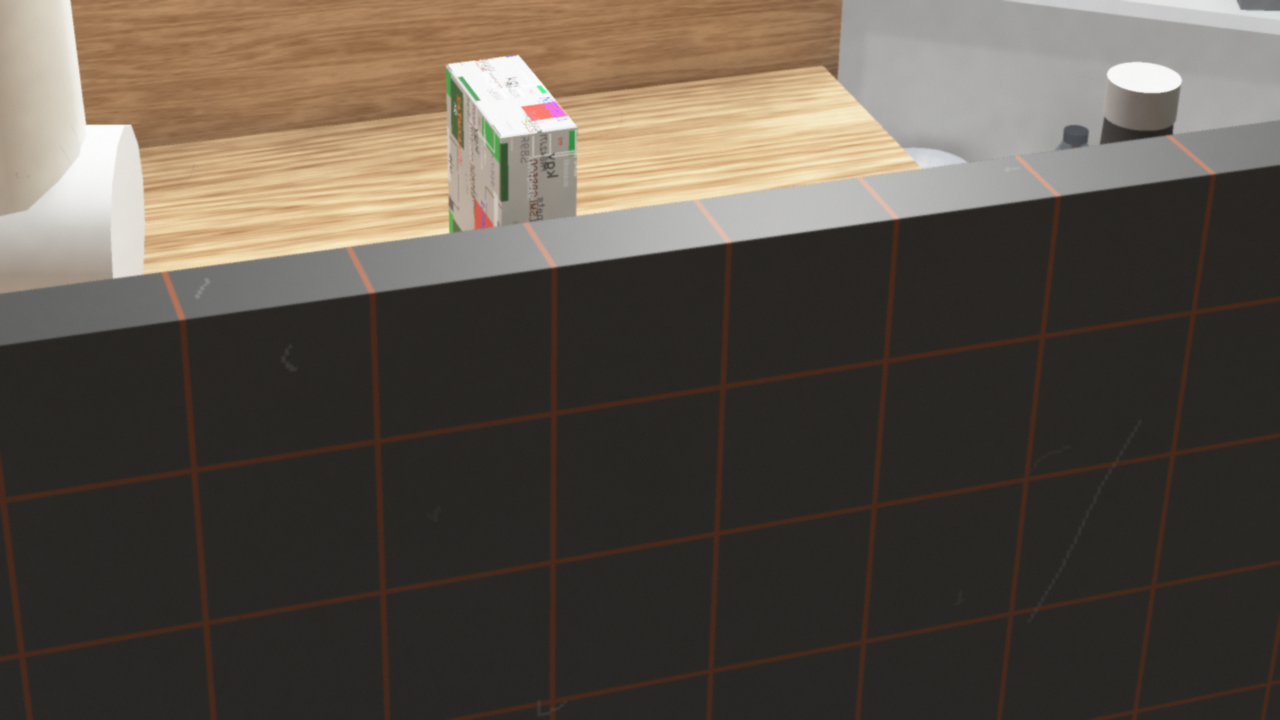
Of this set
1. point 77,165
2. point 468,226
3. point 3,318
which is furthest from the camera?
point 468,226

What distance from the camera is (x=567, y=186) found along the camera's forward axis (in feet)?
4.37

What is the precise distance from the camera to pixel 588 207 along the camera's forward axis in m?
1.62

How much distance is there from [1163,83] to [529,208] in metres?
0.38

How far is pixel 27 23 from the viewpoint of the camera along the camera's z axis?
112.3 cm

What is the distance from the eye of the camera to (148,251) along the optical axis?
5.120 ft

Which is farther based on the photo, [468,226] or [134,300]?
[468,226]

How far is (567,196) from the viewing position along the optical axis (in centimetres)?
133.6

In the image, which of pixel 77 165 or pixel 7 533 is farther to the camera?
pixel 77 165

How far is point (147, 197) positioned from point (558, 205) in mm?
389

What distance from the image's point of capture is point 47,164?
1.17m

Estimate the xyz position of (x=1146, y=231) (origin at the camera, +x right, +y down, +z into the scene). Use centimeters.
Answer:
(10.8, -2.7, 55.9)

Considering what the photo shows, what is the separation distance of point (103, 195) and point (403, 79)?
0.56m

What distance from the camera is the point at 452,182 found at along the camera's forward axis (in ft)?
4.62

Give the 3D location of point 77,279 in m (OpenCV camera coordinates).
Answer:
(-0.254, -0.036, 1.181)

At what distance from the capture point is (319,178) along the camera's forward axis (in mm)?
1649

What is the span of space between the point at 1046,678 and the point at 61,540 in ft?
0.78

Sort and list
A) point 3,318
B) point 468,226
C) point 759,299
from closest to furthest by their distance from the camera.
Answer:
point 3,318, point 759,299, point 468,226

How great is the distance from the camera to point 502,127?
1.31 meters

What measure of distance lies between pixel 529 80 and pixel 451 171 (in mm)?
75

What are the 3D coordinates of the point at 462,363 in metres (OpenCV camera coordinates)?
(-0.035, 0.001, 0.519)

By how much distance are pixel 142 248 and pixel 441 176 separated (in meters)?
0.41
